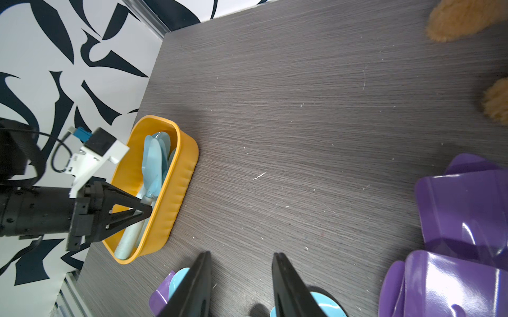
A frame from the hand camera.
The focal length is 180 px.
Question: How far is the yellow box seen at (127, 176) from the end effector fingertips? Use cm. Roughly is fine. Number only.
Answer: 38

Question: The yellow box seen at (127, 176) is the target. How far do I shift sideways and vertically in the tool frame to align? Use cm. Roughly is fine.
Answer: left by 25, down by 11

